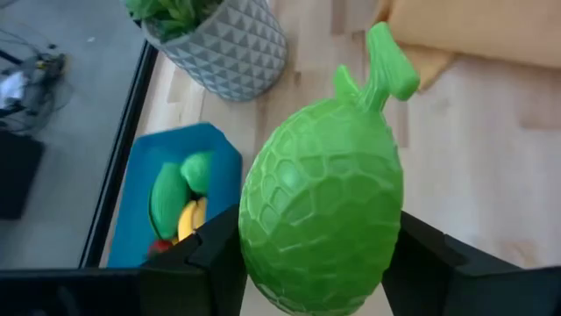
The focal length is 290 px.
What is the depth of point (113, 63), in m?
2.235
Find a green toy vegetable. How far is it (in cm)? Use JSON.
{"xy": [322, 193], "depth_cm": 6.6}
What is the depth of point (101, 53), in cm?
236.1
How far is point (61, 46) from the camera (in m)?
2.695
